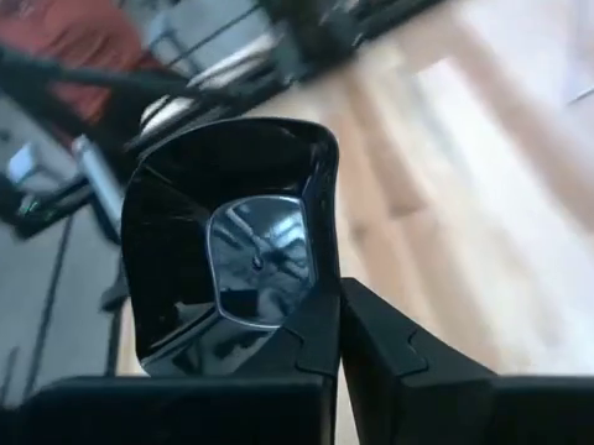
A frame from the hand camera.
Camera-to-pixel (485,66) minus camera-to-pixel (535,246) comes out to 13.5 centimetres.
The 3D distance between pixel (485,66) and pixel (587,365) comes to 34.4 centimetres.
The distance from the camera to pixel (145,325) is 13.2 centimetres.
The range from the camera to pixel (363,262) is 40.3 centimetres.
